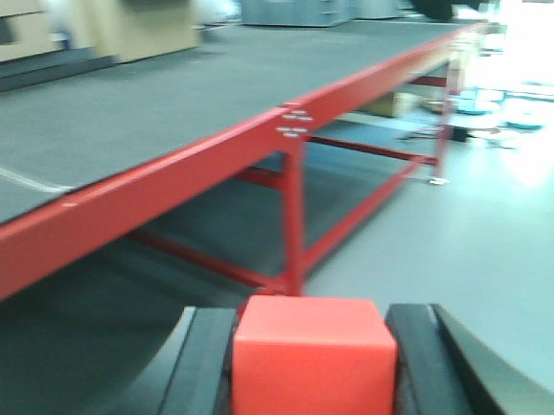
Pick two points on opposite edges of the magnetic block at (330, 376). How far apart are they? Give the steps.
True size: about 3.4 cm
Opposite edges: (232, 374), (394, 378)
Size in pixels = sqrt((394 - 232)^2 + (378 - 374)^2) = 162 px
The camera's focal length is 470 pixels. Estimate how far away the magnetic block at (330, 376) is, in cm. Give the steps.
Depth = focal length * true size / size in pixels = 470 * 3.4 / 162 = 9.9 cm
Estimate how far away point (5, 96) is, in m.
1.40
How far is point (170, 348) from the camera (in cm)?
9.9
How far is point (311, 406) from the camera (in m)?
0.10
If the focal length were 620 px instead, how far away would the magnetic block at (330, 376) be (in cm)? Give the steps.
Depth = focal length * true size / size in pixels = 620 * 3.4 / 162 = 13.0 cm
